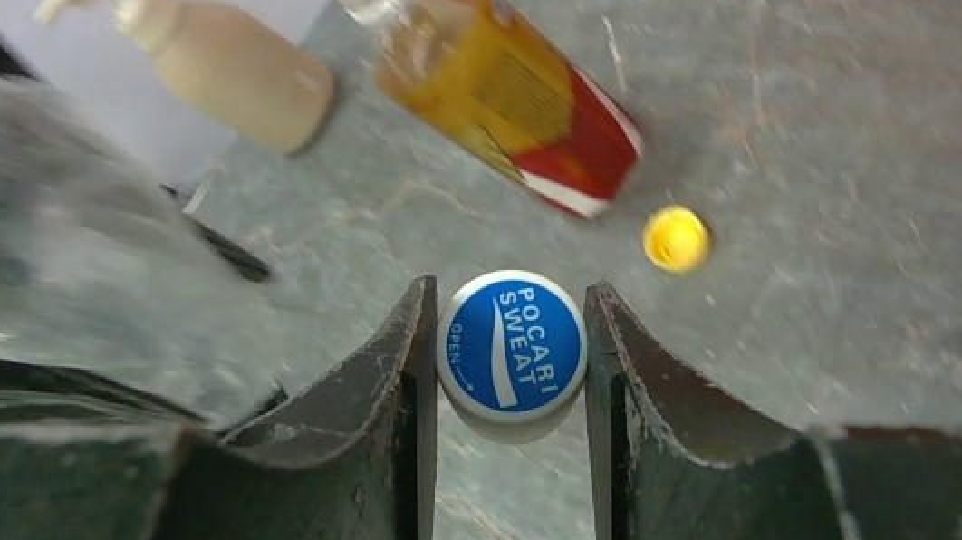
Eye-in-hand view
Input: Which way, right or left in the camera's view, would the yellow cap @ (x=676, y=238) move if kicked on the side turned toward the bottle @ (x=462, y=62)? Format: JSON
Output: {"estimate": "right"}
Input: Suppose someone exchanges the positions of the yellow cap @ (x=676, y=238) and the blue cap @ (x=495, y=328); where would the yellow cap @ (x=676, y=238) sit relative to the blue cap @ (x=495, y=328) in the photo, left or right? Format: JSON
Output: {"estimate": "left"}
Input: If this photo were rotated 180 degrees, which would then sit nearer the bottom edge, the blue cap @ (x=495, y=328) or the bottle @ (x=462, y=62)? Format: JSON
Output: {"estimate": "the bottle"}
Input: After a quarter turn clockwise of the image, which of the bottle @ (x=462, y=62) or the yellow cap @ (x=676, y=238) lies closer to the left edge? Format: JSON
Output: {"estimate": "the yellow cap"}
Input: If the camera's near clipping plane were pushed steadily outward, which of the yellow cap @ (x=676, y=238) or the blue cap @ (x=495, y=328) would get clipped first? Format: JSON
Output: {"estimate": "the blue cap"}
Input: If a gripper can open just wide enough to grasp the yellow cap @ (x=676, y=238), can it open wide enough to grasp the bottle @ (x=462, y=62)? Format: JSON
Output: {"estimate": "no"}
